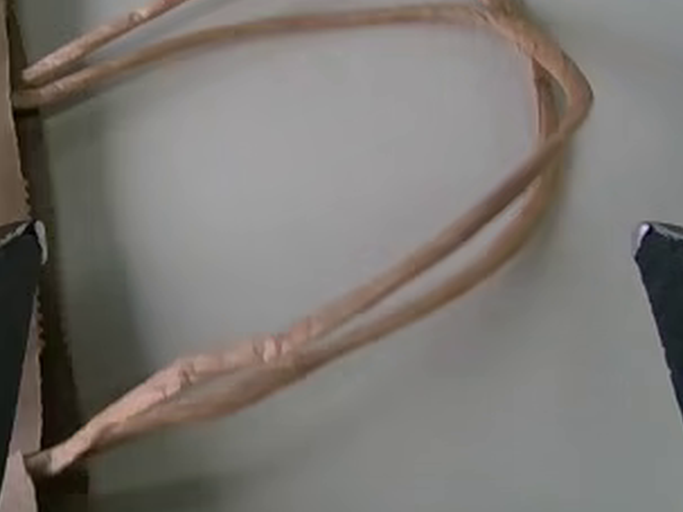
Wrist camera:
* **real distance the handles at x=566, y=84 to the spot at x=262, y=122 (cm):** 4.6
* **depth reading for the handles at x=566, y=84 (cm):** 12.8
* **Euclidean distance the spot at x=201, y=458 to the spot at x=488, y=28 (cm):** 7.6
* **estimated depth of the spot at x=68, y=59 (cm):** 14.9
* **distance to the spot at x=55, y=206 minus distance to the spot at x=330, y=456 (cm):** 2.5
